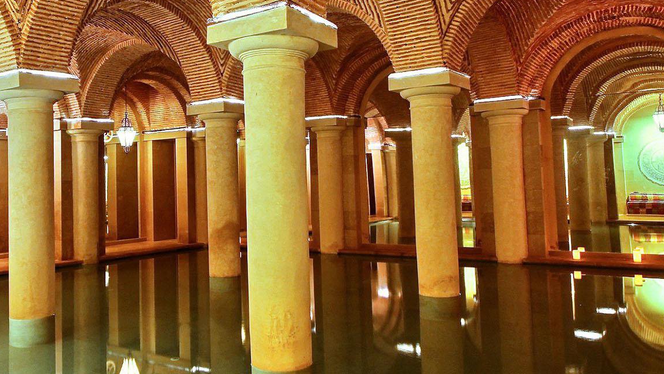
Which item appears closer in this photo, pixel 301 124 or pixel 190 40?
pixel 301 124

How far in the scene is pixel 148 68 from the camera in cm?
1549

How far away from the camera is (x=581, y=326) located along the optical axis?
735 cm

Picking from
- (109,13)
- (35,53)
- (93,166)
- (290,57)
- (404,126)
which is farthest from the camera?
(404,126)

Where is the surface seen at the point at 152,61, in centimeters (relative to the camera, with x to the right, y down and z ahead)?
(-483, -338, 1533)

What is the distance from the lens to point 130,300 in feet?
29.7

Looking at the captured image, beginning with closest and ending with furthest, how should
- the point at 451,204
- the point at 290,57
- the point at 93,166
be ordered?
1. the point at 290,57
2. the point at 451,204
3. the point at 93,166

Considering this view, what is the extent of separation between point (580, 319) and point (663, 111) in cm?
1286

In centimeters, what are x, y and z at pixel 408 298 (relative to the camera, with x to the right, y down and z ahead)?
(109, 163, 914)

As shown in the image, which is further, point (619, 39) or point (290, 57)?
point (619, 39)

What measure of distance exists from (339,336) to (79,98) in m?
10.2

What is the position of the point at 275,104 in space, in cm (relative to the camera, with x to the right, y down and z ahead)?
(-49, -71, 503)

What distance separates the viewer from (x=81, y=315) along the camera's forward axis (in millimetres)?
7851

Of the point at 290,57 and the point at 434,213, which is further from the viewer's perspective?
the point at 434,213

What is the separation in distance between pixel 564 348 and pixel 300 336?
2.89m

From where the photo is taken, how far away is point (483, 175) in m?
14.0

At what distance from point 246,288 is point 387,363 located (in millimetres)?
4672

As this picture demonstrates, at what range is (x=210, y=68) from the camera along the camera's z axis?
1155 centimetres

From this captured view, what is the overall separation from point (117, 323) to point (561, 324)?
5.40 metres

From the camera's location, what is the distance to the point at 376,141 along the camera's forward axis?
1002 inches

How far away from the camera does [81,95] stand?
1383 cm

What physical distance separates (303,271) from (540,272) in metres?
7.71

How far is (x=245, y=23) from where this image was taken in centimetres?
504
